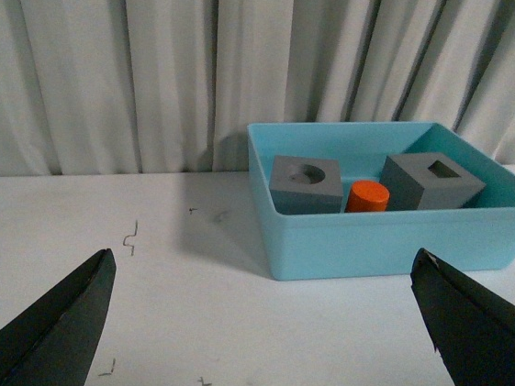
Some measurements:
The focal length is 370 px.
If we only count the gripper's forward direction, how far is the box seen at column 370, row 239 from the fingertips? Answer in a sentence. The axial distance from the jaws to the box seen at column 370, row 239 is 0.225 metres.
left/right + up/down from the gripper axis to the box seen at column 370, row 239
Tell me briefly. Shift 0.148 metres right and 0.184 metres down.
